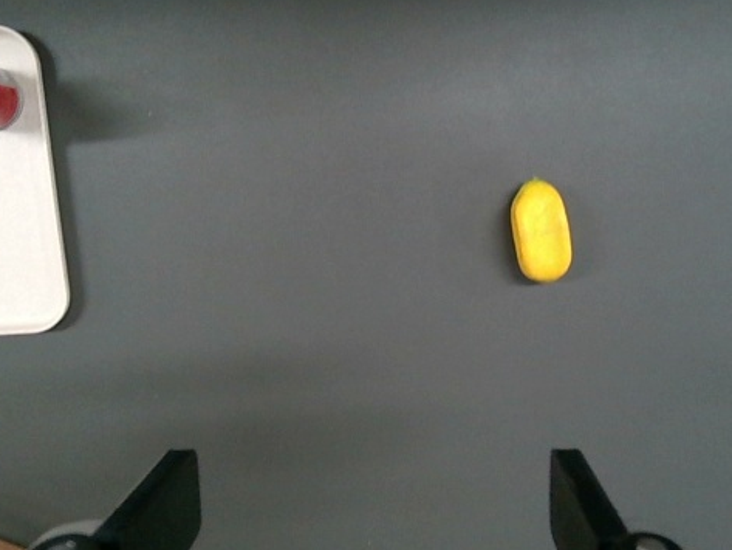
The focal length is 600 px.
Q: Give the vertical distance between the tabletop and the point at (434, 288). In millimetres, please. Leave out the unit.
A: 0
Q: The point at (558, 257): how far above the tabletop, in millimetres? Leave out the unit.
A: 44
